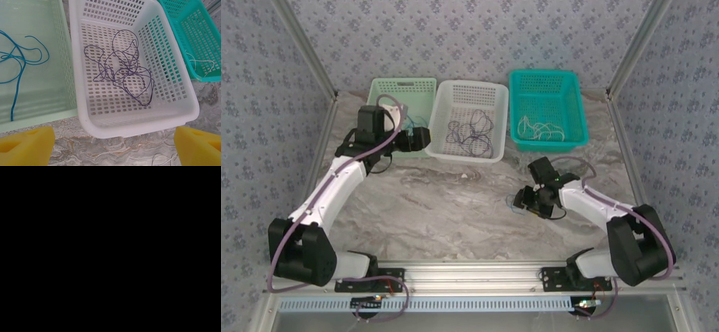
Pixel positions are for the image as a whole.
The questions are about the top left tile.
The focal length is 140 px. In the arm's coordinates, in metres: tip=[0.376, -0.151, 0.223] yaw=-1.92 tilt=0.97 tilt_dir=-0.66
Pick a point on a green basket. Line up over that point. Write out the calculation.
Green basket: pixel (38, 117)
Where the gripper would land: (71, 143)
Gap right in the picture ≈ -0.060 m
Gap up in the picture ≈ 0.028 m
Picture right, in the arm's axes = (cos(yaw), sin(yaw)) = (cos(-1.92), sin(-1.92)) = (-0.342, -0.940)
Picture up, in the arm's axes = (-sin(yaw), cos(yaw)) = (0.940, -0.342)
Move = gap right × picture right + gap up × picture up = -0.060 × (-0.342, -0.940) + 0.028 × (0.940, -0.342) = (0.047, 0.047) m
Target = tip + move = (0.376, -0.151) + (0.047, 0.047) = (0.423, -0.104) m
Distance to move = √(0.047² + 0.047²) = 0.066 m
Already lined up (within 0.02 m)? 0.066 ≥ 0.02, so no
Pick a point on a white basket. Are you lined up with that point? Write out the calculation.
White basket: pixel (138, 128)
Where the gripper would land: (71, 143)
Gap right in the picture ≈ 0.087 m
Gap up in the picture ≈ 0.021 m
Picture right, in the arm's axes = (cos(yaw), sin(yaw)) = (cos(-1.92), sin(-1.92)) = (-0.342, -0.940)
Picture up, in the arm's axes = (-sin(yaw), cos(yaw)) = (0.940, -0.342)
Move = gap right × picture right + gap up × picture up = 0.087 × (-0.342, -0.940) + 0.021 × (0.940, -0.342) = (-0.010, -0.089) m
Target = tip + move = (0.376, -0.151) + (-0.010, -0.089) = (0.366, -0.240) m
Distance to move = √((-0.010)² + (-0.089)²) = 0.090 m
Lined up (within 0.02 m)? 0.090 ≥ 0.02, so no
